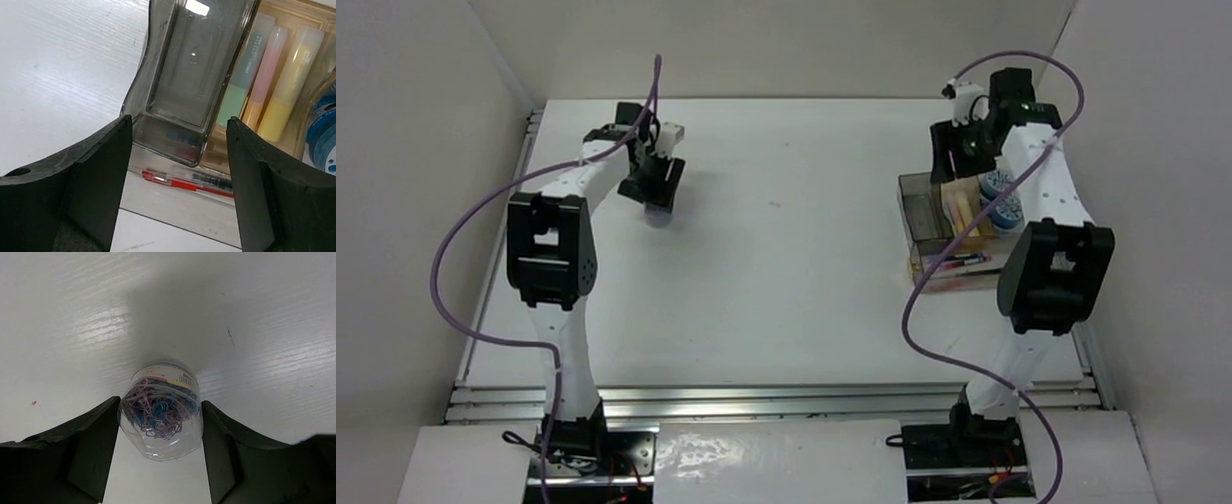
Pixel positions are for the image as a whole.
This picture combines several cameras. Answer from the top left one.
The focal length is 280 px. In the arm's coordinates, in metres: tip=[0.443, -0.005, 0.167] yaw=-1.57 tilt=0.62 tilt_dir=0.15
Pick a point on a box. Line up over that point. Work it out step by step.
Box: pixel (198, 22)
Going straight down, the gripper lands at: (200, 68)
Offset right in the image ≈ -0.003 m
Offset up in the image ≈ 0.046 m
Image right, in the arm's axes = (cos(yaw), sin(yaw)) = (cos(-1.57), sin(-1.57)) = (0.001, -1.000)
Image up, in the arm's axes = (-sin(yaw), cos(yaw)) = (1.000, 0.001)
Move = offset right × image right + offset up × image up = -0.003 × (0.001, -1.000) + 0.046 × (1.000, 0.001) = (0.046, 0.003) m
New position = tip + move = (0.443, -0.005) + (0.046, 0.003) = (0.489, -0.002) m
Distance to move = √(0.046² + 0.003²) = 0.046 m
Lined up already (within 0.02 m)? 0.046 ≥ 0.02, so no
